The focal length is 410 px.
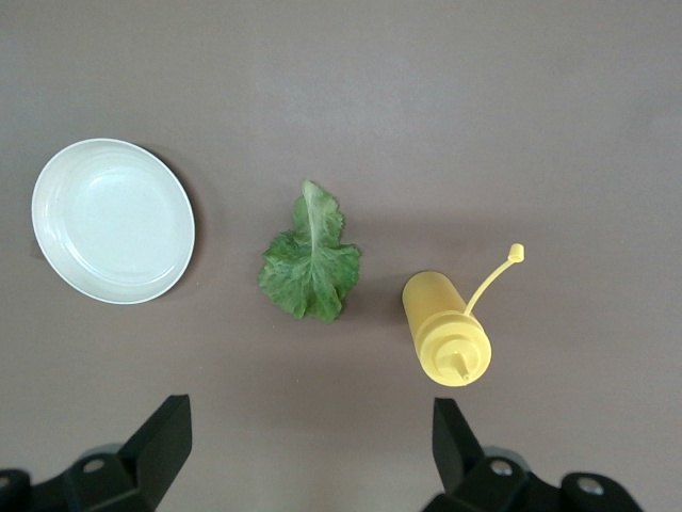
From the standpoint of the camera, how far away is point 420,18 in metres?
0.440

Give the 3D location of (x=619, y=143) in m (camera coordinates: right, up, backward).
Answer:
(0.311, 0.128, -0.459)

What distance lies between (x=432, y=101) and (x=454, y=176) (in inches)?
3.44

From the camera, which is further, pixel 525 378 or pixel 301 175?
pixel 525 378

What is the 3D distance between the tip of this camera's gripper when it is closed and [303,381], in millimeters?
404

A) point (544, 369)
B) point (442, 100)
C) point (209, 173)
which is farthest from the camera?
point (544, 369)

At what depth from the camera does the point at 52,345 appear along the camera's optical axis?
55.8 cm

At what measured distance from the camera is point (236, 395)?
562 mm

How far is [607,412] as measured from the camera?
1.768ft

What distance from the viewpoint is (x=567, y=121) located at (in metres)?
0.457

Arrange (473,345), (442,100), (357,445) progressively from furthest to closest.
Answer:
(357,445) → (442,100) → (473,345)

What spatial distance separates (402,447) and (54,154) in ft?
1.921

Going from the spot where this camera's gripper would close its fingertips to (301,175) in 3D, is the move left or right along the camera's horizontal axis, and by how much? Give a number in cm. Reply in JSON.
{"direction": "left", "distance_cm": 4.0}

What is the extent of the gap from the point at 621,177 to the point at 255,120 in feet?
1.398

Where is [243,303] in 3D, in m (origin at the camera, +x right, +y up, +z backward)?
(-0.129, -0.059, -0.530)

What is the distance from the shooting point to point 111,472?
10.4 centimetres

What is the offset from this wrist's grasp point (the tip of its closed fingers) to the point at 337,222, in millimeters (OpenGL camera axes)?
(3, 101, -323)

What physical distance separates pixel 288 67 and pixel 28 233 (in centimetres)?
39.2

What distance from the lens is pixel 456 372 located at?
34.9 cm

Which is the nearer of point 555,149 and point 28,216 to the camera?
point 555,149

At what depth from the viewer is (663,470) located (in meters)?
0.555

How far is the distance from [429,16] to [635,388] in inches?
20.57

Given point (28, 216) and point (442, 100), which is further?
point (28, 216)

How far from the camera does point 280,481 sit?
59.2 cm

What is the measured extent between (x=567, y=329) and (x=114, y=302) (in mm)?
570

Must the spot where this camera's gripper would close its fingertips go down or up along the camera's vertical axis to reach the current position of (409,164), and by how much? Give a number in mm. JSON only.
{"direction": "up", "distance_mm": 167}

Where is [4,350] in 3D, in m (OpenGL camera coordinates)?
(-0.468, -0.128, -0.564)
